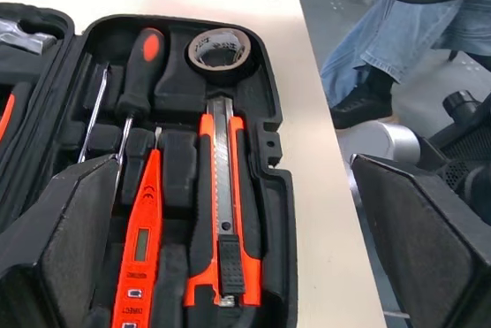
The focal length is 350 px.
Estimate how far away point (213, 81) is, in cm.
25.9
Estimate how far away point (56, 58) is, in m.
0.246
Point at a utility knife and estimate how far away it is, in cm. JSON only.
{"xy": [225, 209], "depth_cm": 19.2}
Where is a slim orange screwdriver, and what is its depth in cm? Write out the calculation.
Position in the image: (138, 262)
Opposite edges: (124, 245), (159, 249)
Size in the image = √((159 − 124)² + (249 − 245)²) = 35 px
True size ≈ 1.8 cm
Distance = focal length × true size / size in the image = 350 × 1.8 / 35 = 18.0 cm
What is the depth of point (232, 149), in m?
0.216
